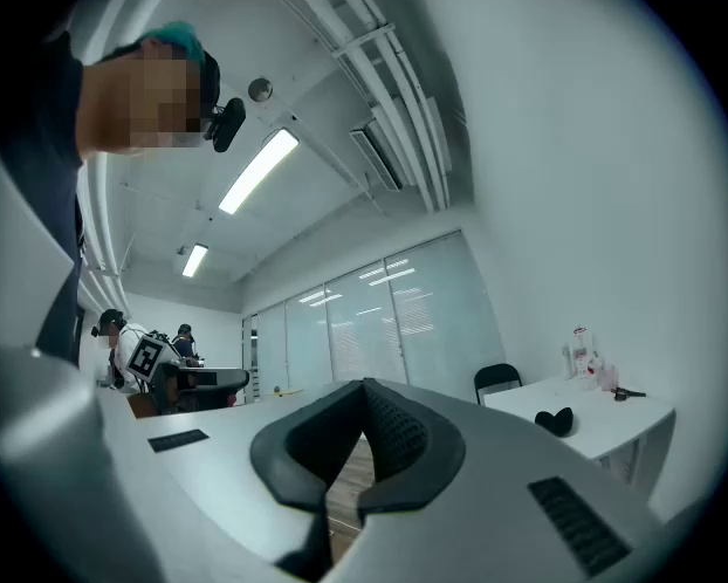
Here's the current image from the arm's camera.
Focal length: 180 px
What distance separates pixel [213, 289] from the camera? 3.8 m.
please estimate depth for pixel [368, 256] 2.6 m.
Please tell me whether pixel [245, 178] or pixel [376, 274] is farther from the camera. Pixel [376, 274].
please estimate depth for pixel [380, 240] 2.5 m.
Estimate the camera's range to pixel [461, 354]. 1.7 m.
